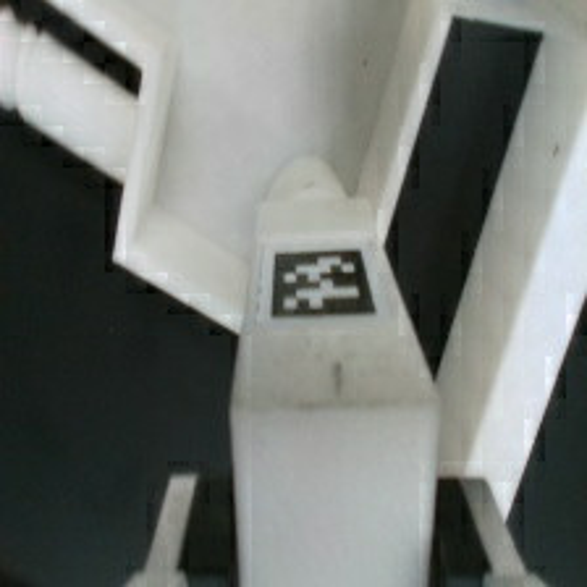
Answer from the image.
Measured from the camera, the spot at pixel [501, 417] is 13.6 cm away.
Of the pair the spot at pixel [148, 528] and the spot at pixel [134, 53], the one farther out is the spot at pixel [148, 528].
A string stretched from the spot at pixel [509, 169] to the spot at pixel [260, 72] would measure 8.8 cm.
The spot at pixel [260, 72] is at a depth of 13.5 cm.
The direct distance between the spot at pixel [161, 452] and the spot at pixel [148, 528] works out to 2.0 cm.
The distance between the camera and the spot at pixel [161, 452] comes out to 15.7 cm.
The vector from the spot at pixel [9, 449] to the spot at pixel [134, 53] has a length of 10.1 cm.
